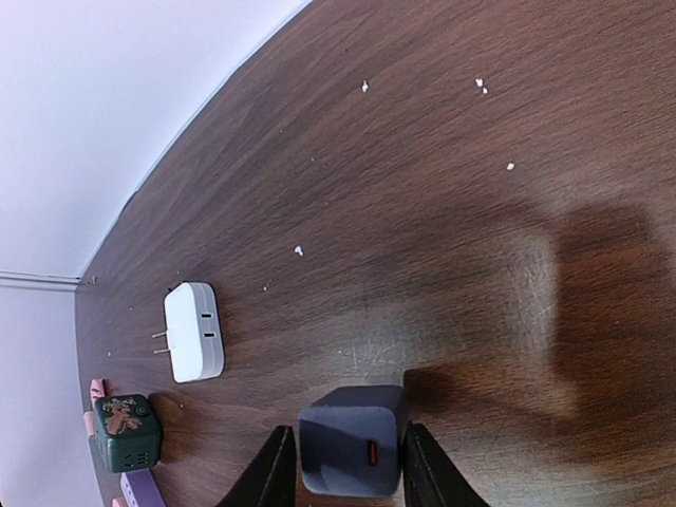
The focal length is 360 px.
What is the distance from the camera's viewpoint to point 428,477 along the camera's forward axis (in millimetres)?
65

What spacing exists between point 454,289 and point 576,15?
0.119 m

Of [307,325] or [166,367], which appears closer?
[307,325]

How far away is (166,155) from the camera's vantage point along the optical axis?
319 millimetres

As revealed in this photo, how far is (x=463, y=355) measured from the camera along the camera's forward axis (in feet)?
0.389

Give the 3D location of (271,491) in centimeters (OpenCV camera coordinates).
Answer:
(-1.5, 5.0, 6.2)

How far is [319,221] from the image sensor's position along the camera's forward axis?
0.170 meters

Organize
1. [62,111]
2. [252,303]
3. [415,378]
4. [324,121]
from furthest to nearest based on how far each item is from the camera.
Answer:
1. [62,111]
2. [252,303]
3. [324,121]
4. [415,378]

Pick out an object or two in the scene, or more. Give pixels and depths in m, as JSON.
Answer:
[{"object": "dark grey charger plug", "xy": [352, 438], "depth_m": 0.078}]

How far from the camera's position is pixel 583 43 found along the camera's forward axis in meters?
0.095

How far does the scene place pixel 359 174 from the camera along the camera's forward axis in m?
0.158

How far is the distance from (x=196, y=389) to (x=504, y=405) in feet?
0.701

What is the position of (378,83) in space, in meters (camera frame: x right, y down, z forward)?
(0.017, -0.079, 0.155)

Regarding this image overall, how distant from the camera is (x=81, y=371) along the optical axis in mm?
584

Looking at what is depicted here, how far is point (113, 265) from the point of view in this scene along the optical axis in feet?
1.369

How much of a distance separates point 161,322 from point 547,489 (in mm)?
303

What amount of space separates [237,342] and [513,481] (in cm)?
16.6

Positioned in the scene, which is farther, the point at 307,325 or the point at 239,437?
the point at 239,437
